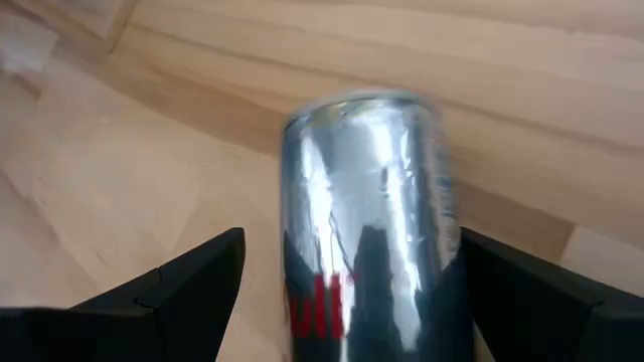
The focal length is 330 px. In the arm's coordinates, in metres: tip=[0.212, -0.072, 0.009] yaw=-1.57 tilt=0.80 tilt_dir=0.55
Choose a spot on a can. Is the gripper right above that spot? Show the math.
Can: at (374, 269)
Spot straight below the gripper: (350, 238)
Gap right in the image ≈ 0.015 m
Gap up in the image ≈ -0.011 m
Image right, in the arm's axes = (cos(yaw), sin(yaw)) = (cos(-1.57), sin(-1.57)) = (0.001, -1.000)
Image up, in the arm's axes = (-sin(yaw), cos(yaw)) = (1.000, 0.001)
Move = gap right × image right + gap up × image up = 0.015 × (0.001, -1.000) + (-0.011) × (1.000, 0.001) = (-0.011, -0.015) m
Goal = tip + move = (0.212, -0.072) + (-0.011, -0.015) = (0.201, -0.087) m
Distance to move = √((-0.011)² + (-0.015)²) = 0.019 m
Lined up (within 0.02 m)? 0.019 < 0.02, so yes
